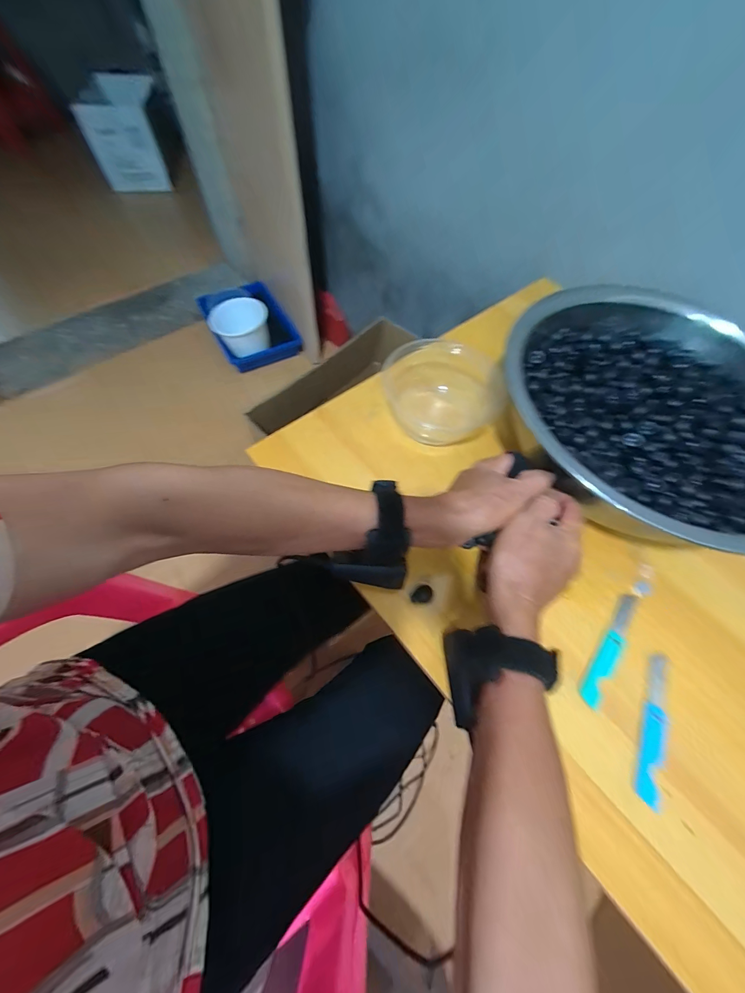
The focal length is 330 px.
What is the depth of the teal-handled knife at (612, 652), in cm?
31.1
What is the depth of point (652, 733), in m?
0.28
